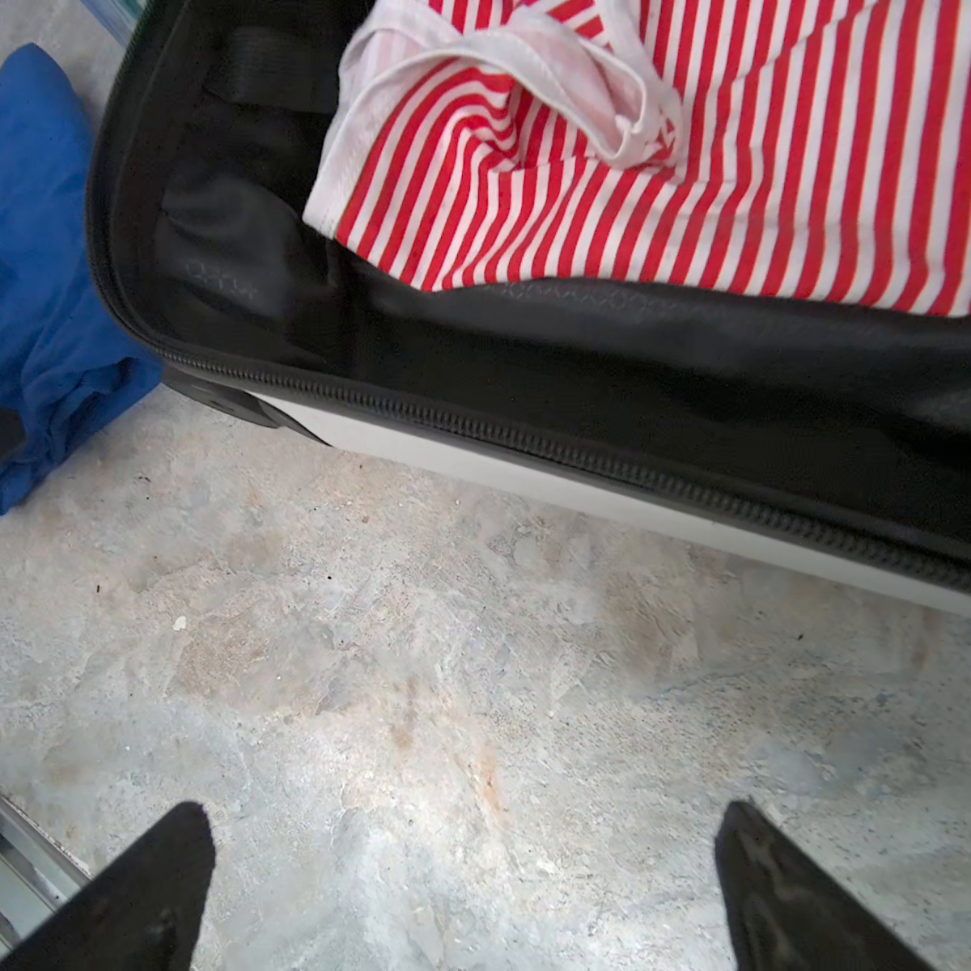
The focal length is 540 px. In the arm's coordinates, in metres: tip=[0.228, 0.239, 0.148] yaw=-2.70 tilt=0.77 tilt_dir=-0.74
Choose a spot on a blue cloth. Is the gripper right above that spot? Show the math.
Blue cloth: at (37, 352)
Spot straight below the gripper: (561, 735)
Error right in the image ≈ -0.295 m
Error up in the image ≈ 0.199 m
Image right, in the arm's axes = (cos(yaw), sin(yaw)) = (cos(-2.70), sin(-2.70)) = (-0.904, -0.427)
Image up, in the arm's axes = (-sin(yaw), cos(yaw)) = (0.427, -0.904)
Move = error right × image right + error up × image up = -0.295 × (-0.904, -0.427) + 0.199 × (0.427, -0.904) = (0.352, -0.054) m
Target = tip + move = (0.228, 0.239) + (0.352, -0.054) = (0.580, 0.185) m
Distance to move = √(0.352² + (-0.054)²) = 0.356 m
Lined up (within 0.02 m)? 0.356 ≥ 0.02, so no
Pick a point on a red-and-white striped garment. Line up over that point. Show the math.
Red-and-white striped garment: at (933, 156)
Spot straight below the gripper: (561, 735)
Error right in the image ≈ 0.132 m
Error up in the image ≈ 0.170 m
Image right, in the arm's axes = (cos(yaw), sin(yaw)) = (cos(-2.70), sin(-2.70)) = (-0.904, -0.427)
Image up, in the arm's axes = (-sin(yaw), cos(yaw)) = (0.427, -0.904)
Move = error right × image right + error up × image up = 0.132 × (-0.904, -0.427) + 0.170 × (0.427, -0.904) = (-0.047, -0.210) m
Target = tip + move = (0.228, 0.239) + (-0.047, -0.210) = (0.181, 0.029) m
Distance to move = √((-0.047)² + (-0.210)²) = 0.215 m
Lined up before moving (within 0.02 m)? 0.215 ≥ 0.02, so no
